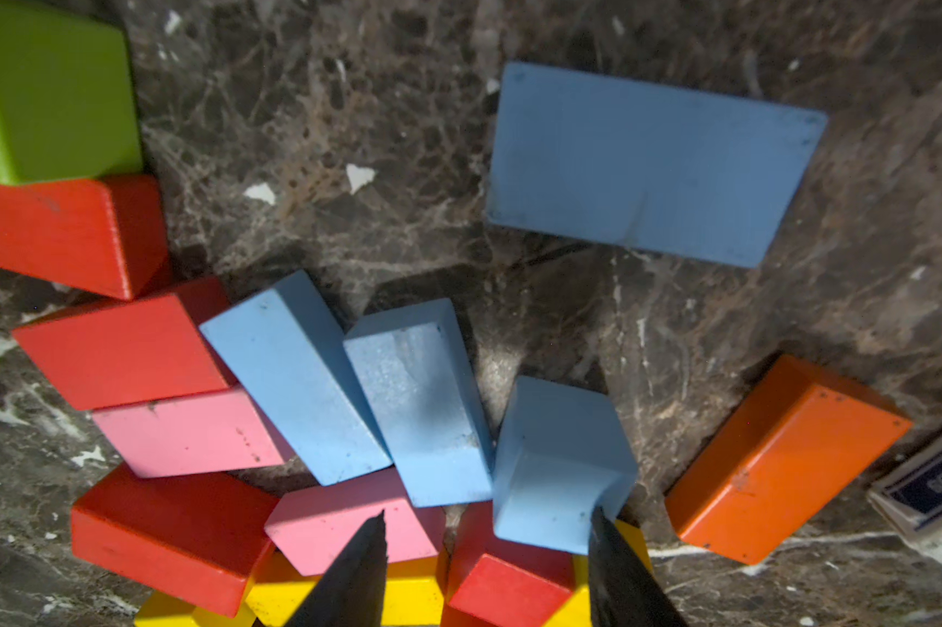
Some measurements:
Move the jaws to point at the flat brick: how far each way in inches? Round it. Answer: Right 1 inch, up 3 inches
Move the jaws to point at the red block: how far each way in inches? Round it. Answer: Right 0 inches, down 1 inch
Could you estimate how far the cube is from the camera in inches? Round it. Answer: 3 inches
